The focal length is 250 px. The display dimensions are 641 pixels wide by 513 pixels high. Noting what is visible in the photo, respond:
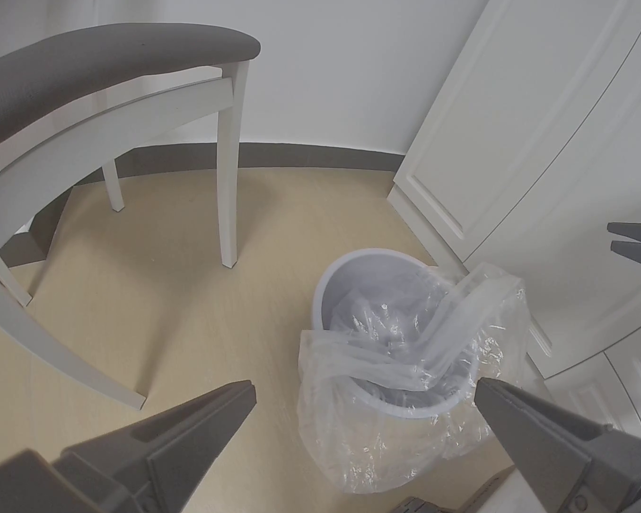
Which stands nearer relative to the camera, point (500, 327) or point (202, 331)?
point (500, 327)

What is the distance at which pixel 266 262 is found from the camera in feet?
1.922

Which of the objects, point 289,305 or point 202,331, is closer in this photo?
point 202,331

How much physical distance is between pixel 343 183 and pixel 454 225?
0.444 m

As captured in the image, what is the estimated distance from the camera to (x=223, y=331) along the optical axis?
453 millimetres

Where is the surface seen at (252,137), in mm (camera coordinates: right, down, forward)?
(-227, -380, 748)

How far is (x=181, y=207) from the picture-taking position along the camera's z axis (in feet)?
2.061

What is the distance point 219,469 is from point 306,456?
14.2cm

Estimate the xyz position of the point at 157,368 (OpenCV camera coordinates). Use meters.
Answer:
(-0.296, 0.192, 0.376)

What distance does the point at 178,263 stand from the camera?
0.523 m

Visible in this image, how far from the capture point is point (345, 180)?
0.923m

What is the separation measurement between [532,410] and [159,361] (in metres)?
0.509

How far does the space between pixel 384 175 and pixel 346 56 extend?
537 millimetres

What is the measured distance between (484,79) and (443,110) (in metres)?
0.153

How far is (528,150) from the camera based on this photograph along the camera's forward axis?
1.340 feet

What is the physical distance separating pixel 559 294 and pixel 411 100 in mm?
850

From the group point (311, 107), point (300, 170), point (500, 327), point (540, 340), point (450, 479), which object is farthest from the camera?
point (300, 170)

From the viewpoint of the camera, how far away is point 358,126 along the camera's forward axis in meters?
0.848

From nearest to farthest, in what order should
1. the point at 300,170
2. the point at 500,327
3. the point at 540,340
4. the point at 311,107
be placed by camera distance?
the point at 500,327 < the point at 540,340 < the point at 311,107 < the point at 300,170

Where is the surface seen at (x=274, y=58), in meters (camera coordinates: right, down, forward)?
(-0.147, -0.546, 0.573)

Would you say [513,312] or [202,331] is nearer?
[513,312]

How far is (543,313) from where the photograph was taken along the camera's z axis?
427mm

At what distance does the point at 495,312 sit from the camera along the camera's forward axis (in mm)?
247
